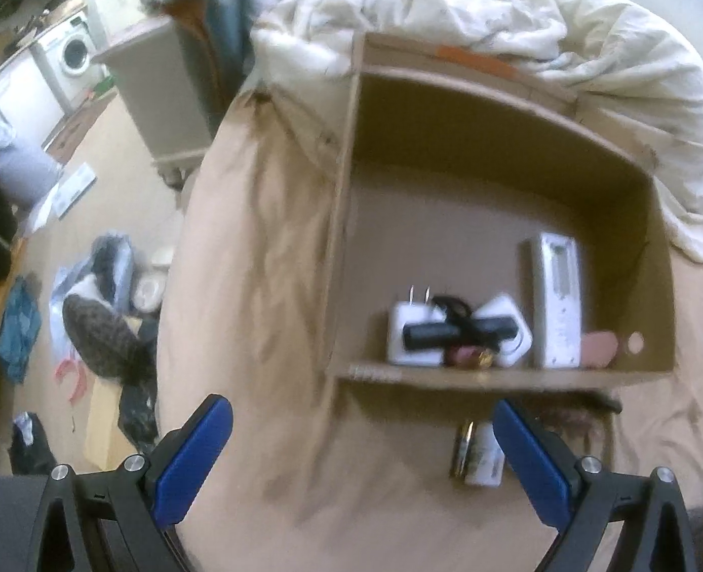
depth of the surface at x=345, y=484: 18.7 cm
greater camera distance (the surface at x=277, y=343, the surface at x=223, y=172): the surface at x=223, y=172
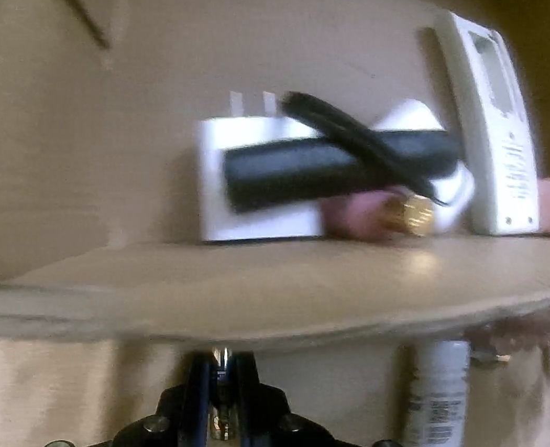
depth of the surface at x=199, y=93: 12.3 cm
greater camera distance (the surface at x=306, y=160, the surface at x=488, y=355): the surface at x=488, y=355
